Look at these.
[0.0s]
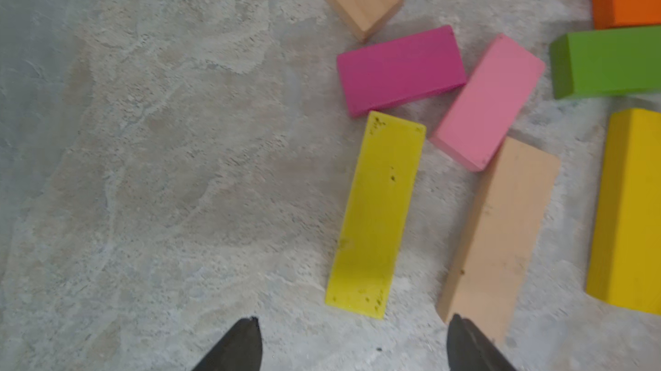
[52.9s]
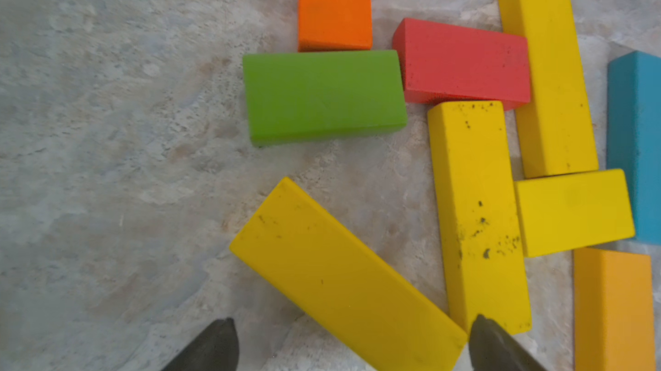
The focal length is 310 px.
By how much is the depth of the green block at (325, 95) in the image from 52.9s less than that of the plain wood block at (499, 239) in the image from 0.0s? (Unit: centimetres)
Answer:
2.9 centimeters
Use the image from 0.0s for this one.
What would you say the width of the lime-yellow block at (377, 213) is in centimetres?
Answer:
2.8 centimeters
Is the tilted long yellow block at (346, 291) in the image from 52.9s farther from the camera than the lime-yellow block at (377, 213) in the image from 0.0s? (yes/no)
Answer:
no
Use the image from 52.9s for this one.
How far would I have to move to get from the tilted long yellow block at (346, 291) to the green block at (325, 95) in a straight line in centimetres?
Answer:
6.5 centimeters
